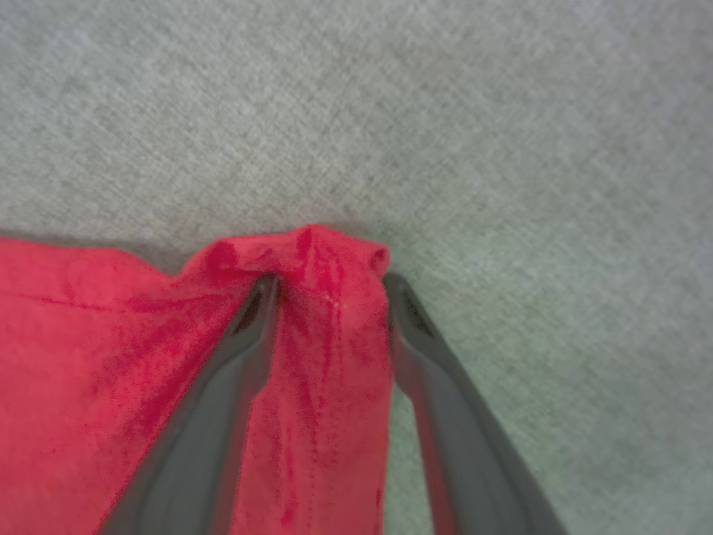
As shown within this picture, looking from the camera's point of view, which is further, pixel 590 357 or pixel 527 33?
pixel 590 357

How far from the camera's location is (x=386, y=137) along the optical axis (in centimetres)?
7.7

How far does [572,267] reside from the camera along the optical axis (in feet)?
0.252

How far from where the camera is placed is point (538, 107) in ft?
0.221

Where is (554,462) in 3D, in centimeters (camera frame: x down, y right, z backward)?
(4.8, 4.9, -9.2)

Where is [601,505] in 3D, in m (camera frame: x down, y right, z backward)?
(0.065, 0.067, -0.101)

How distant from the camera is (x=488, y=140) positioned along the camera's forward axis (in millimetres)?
72

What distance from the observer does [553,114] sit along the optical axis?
0.222ft

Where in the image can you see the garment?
(2, 371)

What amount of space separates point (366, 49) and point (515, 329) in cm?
6.6

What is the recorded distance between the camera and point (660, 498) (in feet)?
0.344

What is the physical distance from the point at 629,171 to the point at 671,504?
10.1 cm

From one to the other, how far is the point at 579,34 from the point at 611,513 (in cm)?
12.0

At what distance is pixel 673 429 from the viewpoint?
0.317ft

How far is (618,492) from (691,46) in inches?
4.22

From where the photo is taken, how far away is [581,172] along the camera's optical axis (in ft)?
0.234
